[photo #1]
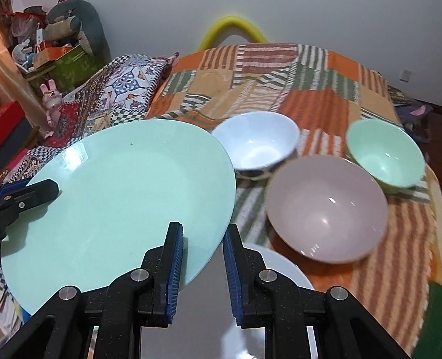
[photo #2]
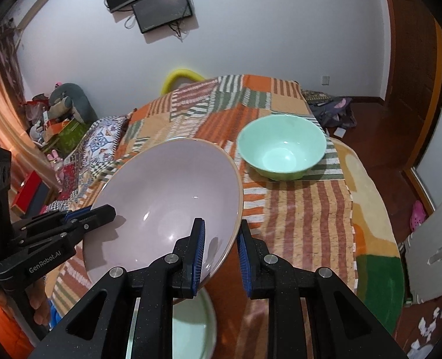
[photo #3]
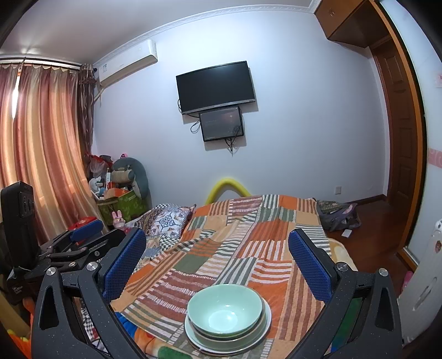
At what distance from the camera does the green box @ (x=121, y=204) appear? about 152.1 centimeters
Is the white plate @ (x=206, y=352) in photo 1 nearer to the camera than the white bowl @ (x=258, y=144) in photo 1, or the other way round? the white plate
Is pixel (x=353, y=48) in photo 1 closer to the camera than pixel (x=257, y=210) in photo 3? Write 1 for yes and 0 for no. 0
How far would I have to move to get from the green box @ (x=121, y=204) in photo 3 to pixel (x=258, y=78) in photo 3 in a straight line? about 186.5 centimeters
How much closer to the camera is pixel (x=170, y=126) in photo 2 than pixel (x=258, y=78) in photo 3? 87.0 centimeters
